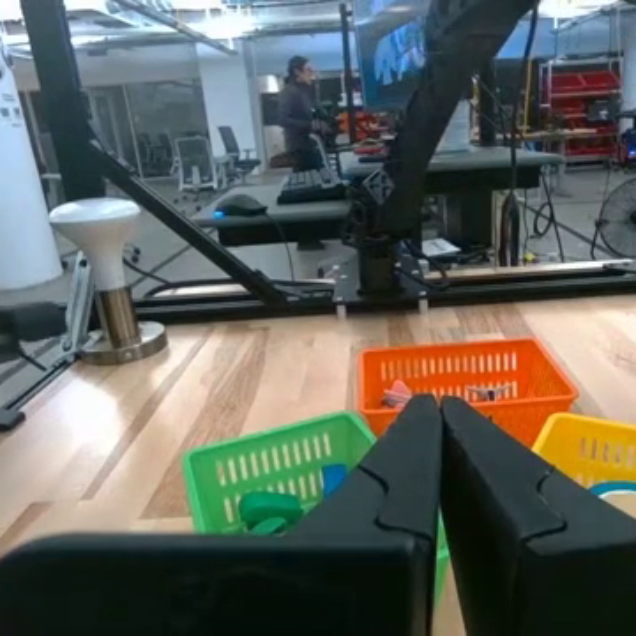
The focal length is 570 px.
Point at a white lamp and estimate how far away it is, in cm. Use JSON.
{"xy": [94, 221], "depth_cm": 59.6}
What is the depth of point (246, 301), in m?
0.777
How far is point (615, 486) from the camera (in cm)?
34.0
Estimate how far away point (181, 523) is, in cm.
37.7
